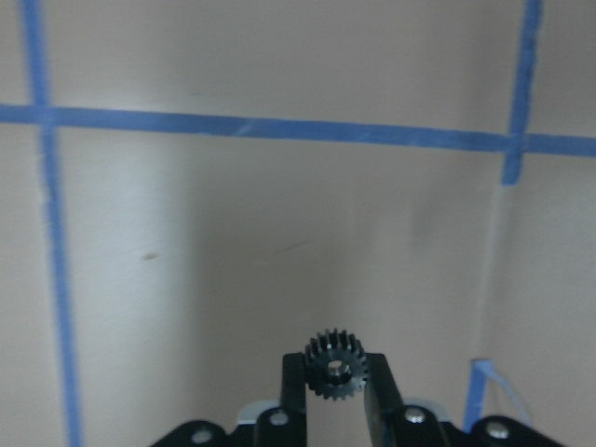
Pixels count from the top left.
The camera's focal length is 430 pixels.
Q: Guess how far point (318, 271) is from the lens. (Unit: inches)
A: 10.3
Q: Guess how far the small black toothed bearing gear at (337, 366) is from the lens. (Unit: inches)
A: 6.4
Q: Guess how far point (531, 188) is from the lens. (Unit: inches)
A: 9.7
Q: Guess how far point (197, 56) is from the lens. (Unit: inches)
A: 9.2
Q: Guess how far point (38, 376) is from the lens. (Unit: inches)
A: 11.1
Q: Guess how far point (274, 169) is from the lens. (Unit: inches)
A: 9.7
